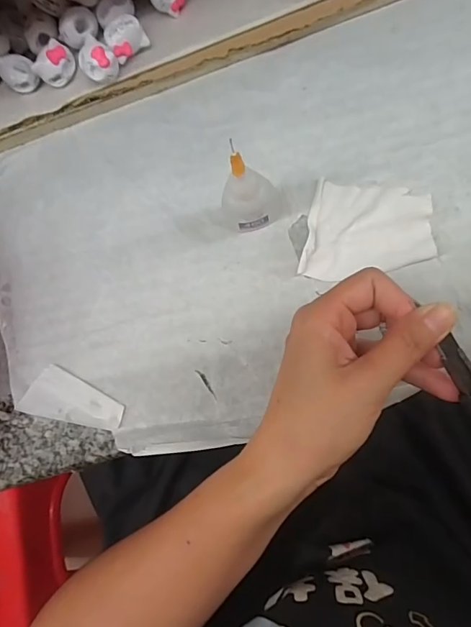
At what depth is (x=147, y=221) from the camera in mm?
286

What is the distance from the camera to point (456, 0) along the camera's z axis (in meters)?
0.27

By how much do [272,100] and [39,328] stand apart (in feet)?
0.73

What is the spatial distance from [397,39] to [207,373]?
0.809ft

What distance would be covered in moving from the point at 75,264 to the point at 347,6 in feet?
0.80

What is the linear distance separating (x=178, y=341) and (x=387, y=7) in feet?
0.83

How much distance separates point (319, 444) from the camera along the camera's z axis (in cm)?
17.9

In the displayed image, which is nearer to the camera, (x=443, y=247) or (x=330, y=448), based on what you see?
(x=330, y=448)

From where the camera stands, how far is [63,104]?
28.8cm

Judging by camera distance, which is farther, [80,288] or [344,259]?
[80,288]

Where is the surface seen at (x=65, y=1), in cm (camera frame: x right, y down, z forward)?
(-10.8, -19.8, 26.7)

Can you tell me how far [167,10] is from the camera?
276 mm

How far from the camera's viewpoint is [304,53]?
0.28m

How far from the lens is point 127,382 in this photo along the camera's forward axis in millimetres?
286

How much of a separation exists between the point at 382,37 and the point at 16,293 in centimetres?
30.1

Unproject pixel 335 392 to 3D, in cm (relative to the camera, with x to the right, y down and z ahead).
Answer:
(4.3, 3.4, 18.0)

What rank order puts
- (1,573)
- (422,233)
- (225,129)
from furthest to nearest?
(1,573)
(225,129)
(422,233)

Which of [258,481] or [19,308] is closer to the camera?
[258,481]

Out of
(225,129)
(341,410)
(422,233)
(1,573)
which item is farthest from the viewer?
(1,573)

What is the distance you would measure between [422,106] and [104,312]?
24.7 centimetres

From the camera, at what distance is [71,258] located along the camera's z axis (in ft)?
0.97

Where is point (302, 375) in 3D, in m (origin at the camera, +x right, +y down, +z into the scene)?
(0.030, 0.028, 0.186)

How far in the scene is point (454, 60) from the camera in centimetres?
26.4
